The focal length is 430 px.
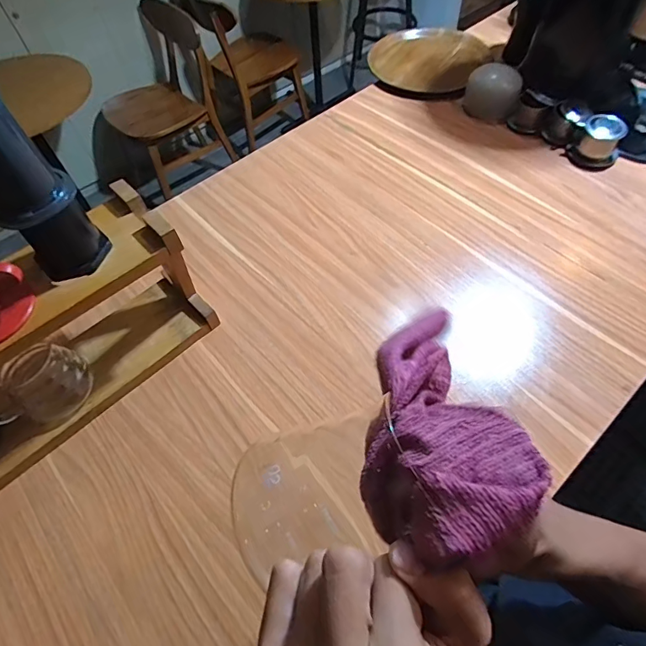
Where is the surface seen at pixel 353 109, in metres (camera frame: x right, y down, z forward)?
(0.070, -0.484, 0.973)

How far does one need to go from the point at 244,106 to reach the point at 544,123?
1725 millimetres

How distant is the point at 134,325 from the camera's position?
672 mm

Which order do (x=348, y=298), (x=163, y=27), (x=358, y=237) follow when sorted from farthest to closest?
(x=163, y=27), (x=358, y=237), (x=348, y=298)

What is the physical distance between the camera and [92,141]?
7.179 feet

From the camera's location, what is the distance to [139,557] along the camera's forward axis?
0.509 metres

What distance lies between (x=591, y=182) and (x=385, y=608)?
89.0 centimetres

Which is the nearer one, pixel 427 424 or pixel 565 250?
pixel 427 424

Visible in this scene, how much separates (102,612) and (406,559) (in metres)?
0.461

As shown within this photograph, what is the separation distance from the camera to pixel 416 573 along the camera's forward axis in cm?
18.8

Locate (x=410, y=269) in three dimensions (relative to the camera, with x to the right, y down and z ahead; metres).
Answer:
(0.147, -0.091, 0.722)

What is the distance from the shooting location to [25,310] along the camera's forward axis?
0.472 m

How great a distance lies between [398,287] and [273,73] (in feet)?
7.145

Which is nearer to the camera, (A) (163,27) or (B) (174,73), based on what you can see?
(A) (163,27)

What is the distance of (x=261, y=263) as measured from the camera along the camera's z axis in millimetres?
747

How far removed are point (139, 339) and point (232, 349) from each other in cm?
14.5

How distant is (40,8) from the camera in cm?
180.4

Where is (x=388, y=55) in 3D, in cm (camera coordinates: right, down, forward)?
(16.5, -66.8, 107.0)

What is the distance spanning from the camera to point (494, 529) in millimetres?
179

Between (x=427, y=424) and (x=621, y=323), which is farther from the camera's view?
(x=621, y=323)

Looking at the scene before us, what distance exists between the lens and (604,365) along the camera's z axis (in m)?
0.611

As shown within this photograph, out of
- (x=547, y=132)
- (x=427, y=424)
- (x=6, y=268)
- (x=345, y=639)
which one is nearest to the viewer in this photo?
(x=345, y=639)

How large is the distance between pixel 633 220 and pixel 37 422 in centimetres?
99.7
